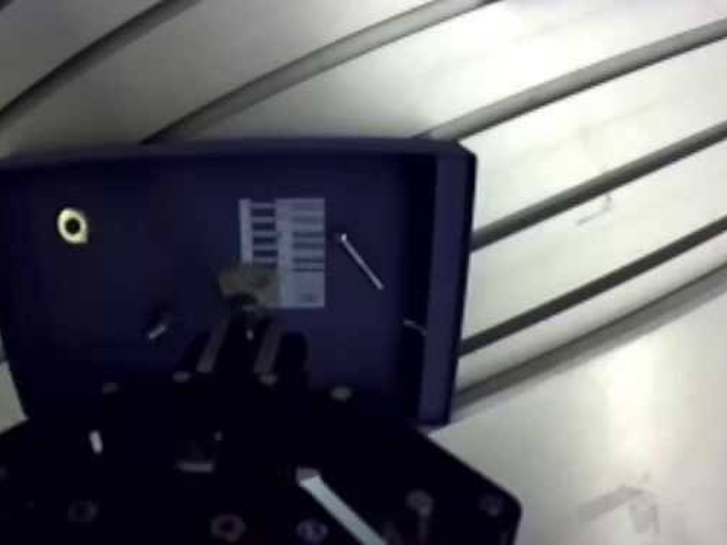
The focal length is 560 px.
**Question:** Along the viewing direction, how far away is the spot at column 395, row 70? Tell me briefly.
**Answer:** About 218 mm from the camera.

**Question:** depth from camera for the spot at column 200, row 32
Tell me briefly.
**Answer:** I'd say 206 mm.

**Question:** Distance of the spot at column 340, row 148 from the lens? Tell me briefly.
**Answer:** It's 201 mm away.

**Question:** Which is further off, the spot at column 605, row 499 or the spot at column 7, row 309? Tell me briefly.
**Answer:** The farther one is the spot at column 605, row 499.

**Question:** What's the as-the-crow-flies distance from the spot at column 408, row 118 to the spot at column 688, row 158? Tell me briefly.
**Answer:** The distance is about 144 mm.

